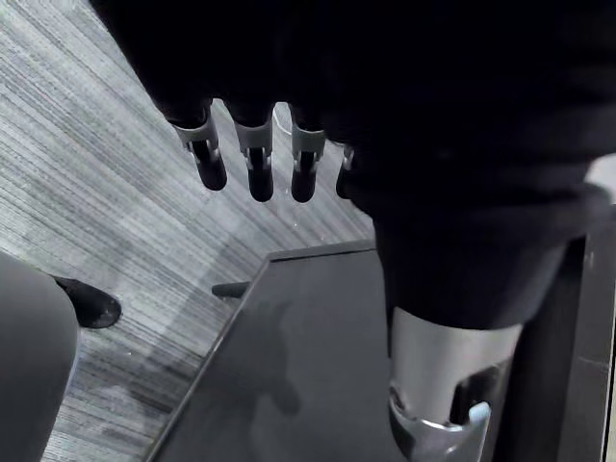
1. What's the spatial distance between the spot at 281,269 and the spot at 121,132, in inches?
16.5 in
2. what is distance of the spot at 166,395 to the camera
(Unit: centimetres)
58.5 cm
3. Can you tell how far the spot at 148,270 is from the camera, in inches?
22.5 in
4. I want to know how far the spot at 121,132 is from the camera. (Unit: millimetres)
552 mm
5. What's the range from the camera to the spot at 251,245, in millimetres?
707 mm
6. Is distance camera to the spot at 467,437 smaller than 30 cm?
Yes
